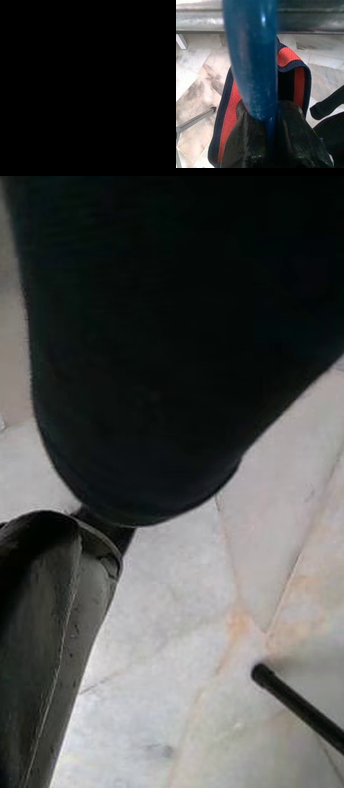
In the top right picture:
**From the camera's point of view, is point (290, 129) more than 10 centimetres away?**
nope

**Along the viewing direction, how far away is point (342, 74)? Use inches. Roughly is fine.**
Depth: 40 inches.

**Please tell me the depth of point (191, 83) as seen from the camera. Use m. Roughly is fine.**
The camera is 1.01 metres from point (191, 83).

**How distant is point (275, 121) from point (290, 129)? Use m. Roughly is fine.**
Roughly 0.01 metres in a straight line.

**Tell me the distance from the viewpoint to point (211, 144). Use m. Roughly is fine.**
I'd say 0.11 metres.

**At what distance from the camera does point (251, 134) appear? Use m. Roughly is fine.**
It's 0.06 metres away.

